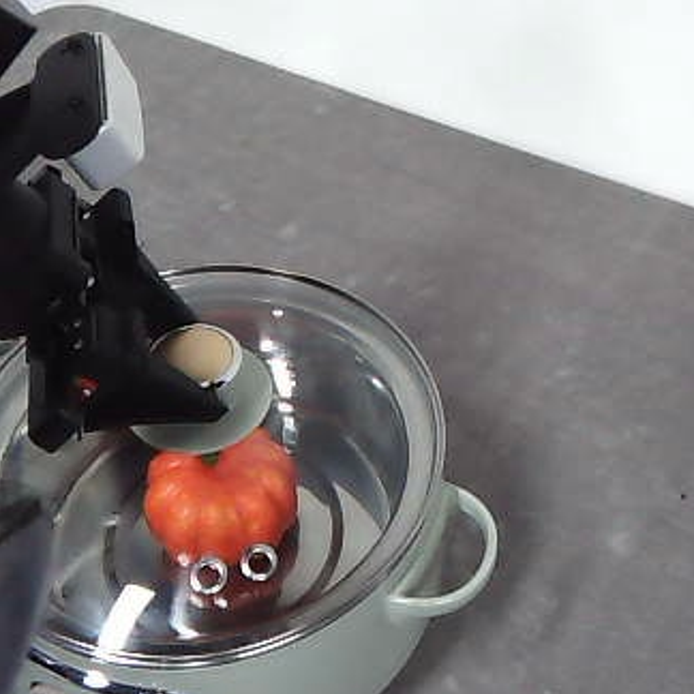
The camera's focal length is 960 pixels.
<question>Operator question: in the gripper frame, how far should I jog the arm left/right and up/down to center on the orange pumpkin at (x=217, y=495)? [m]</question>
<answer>The gripper should go 0.087m left and 0.181m down.</answer>
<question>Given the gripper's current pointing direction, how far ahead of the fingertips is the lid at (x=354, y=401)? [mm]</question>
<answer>391mm forward.</answer>
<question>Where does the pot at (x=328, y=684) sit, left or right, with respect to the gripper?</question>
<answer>Hmm, left.</answer>
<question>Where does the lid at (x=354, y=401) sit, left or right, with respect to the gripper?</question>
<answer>The lid at (x=354, y=401)? left.</answer>
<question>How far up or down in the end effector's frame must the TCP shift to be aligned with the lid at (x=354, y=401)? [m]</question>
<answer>You'd move 0.164m down.</answer>
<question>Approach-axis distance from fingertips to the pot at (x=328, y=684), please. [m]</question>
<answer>About 0.248m.</answer>
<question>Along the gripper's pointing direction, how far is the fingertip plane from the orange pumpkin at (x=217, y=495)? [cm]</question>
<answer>Around 31.5cm to go.</answer>
